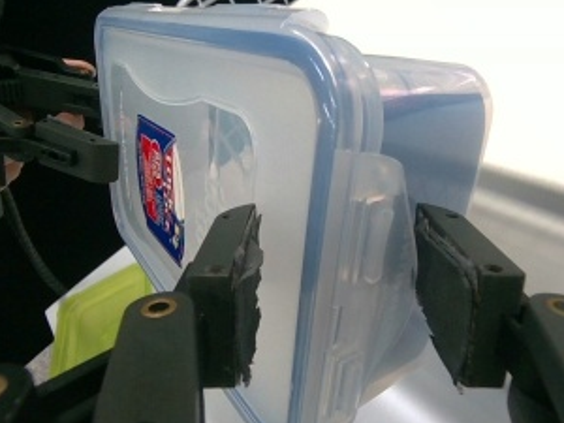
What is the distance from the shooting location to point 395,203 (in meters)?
0.096

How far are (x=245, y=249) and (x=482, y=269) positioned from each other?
4.6 cm

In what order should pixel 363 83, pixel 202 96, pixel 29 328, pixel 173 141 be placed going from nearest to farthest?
pixel 363 83 < pixel 202 96 < pixel 173 141 < pixel 29 328

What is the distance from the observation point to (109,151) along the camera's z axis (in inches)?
8.65

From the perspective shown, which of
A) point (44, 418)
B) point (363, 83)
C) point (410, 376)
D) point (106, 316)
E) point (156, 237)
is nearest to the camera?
point (44, 418)

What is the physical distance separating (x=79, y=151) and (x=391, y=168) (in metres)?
0.177

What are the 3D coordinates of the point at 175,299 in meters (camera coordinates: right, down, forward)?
(-0.017, 0.014, 0.067)

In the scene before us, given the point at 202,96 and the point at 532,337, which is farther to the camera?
the point at 202,96

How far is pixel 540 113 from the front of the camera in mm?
390

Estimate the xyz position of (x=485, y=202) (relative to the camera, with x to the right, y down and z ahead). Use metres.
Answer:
(0.186, -0.009, 0.363)

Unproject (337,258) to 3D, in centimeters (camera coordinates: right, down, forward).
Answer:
(1.3, 1.1, 9.3)

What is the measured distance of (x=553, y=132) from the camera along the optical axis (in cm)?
37.1

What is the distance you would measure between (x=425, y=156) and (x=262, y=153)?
0.046m

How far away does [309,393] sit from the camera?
10.2 centimetres

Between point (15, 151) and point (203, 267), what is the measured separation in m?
0.190

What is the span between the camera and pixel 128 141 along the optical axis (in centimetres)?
23.0

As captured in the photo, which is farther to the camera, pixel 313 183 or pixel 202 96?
pixel 202 96

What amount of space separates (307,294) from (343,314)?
1.1 cm

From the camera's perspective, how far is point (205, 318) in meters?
0.071

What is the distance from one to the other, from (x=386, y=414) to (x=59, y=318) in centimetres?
34.2

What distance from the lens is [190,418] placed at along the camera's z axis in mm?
47

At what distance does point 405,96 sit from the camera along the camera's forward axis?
9.9 centimetres

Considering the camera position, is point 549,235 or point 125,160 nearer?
point 125,160
